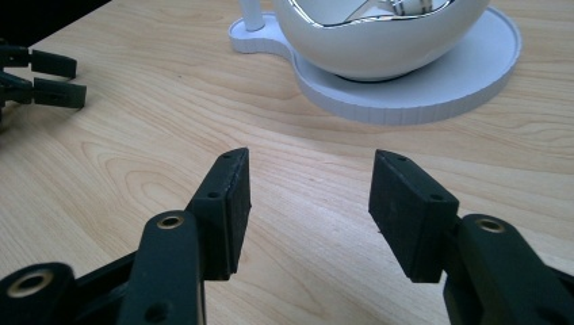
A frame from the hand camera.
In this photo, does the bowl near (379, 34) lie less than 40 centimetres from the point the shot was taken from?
Yes
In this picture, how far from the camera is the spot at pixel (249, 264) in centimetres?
15.6
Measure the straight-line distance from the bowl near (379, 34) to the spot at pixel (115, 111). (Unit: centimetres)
24.9
